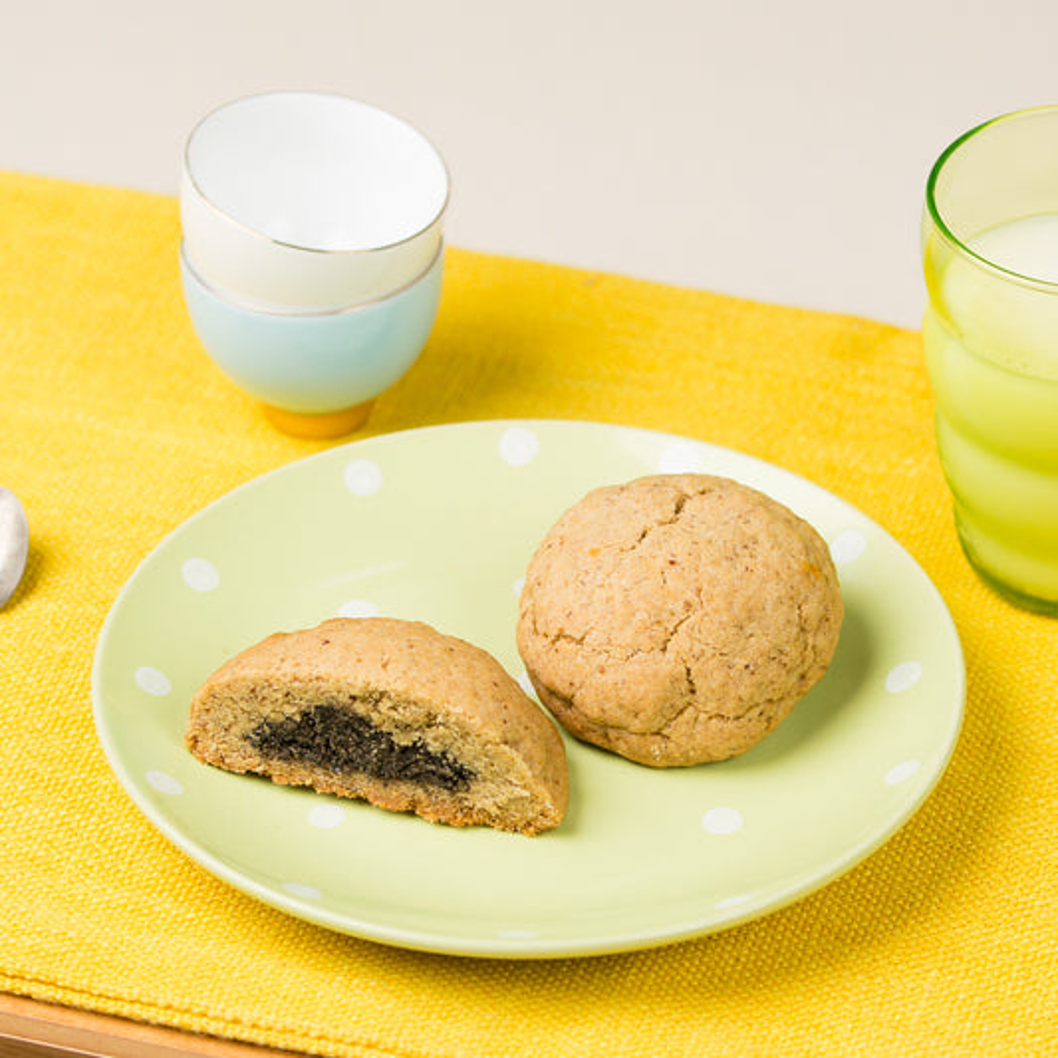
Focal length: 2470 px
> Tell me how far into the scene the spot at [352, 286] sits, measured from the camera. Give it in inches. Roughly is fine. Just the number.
21
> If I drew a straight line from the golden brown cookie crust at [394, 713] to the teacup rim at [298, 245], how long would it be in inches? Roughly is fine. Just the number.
6
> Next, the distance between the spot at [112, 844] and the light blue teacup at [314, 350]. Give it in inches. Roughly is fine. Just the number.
5
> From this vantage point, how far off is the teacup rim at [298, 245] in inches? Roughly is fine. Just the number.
22
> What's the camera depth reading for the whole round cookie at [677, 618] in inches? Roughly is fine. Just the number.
18
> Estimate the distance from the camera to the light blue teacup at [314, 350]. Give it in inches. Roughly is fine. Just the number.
21
